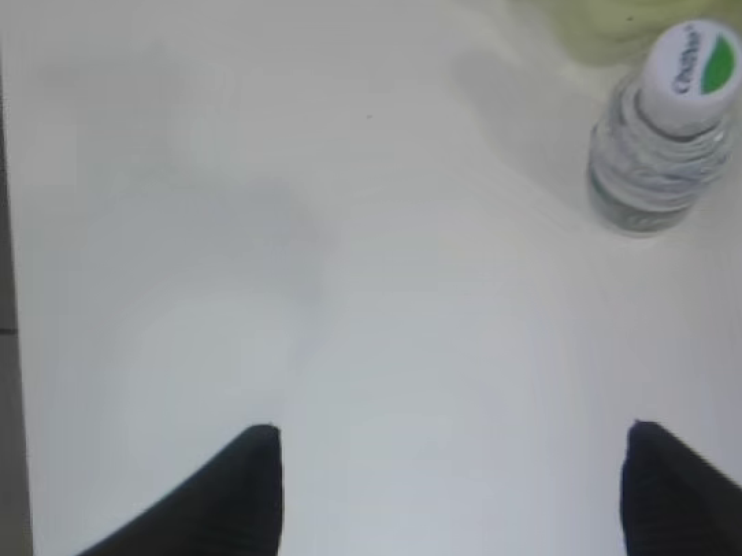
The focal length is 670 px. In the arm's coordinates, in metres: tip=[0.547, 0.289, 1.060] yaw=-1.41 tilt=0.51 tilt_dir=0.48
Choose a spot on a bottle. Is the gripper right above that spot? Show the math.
Bottle: at (664, 137)
Spot straight below the gripper: (525, 404)
Error right in the picture ~ 0.060 m
Error up in the picture ~ 0.107 m
Picture right, in the arm's axes = (cos(yaw), sin(yaw)) = (cos(-1.41), sin(-1.41)) = (0.160, -0.987)
Picture up, in the arm's axes = (-sin(yaw), cos(yaw)) = (0.987, 0.160)
Move = error right * picture right + error up * picture up = 0.060 * (0.160, -0.987) + 0.107 * (0.987, 0.160) = (0.115, -0.042) m
Target = tip + move = (0.547, 0.289) + (0.115, -0.042) = (0.662, 0.247) m
Length of the move = sqrt(0.115**2 + (-0.042)**2) = 0.122 m
Lined up (within 0.02 m)? 0.122 >= 0.02, so no
